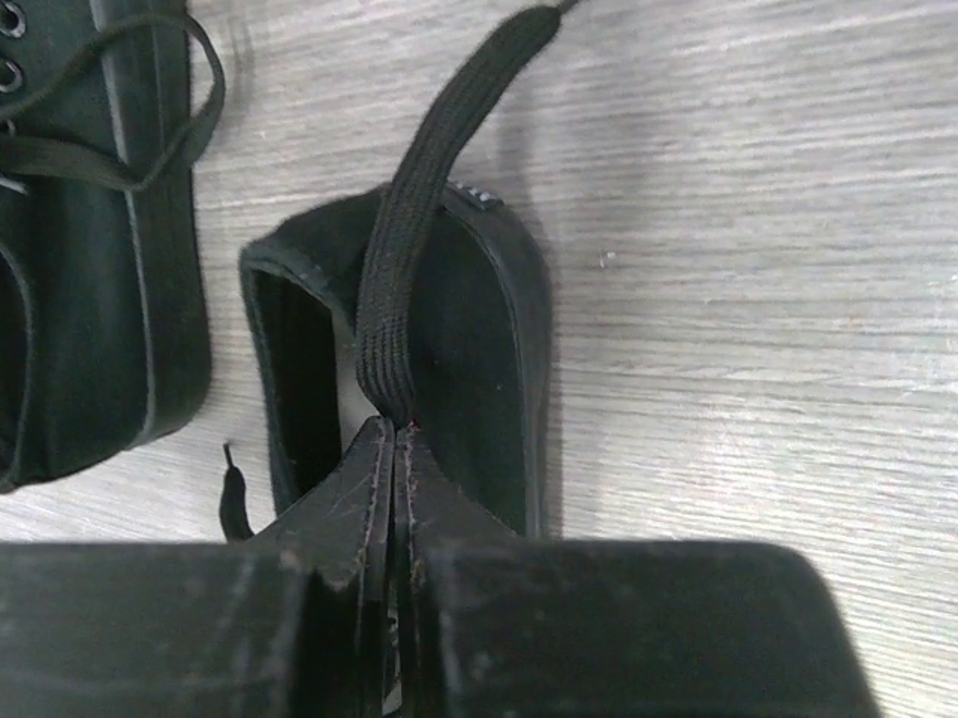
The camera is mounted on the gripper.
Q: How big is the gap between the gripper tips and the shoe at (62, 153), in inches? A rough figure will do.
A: Approximately 5 inches
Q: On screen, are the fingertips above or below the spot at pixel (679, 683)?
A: Above
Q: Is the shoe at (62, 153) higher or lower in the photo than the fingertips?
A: Higher
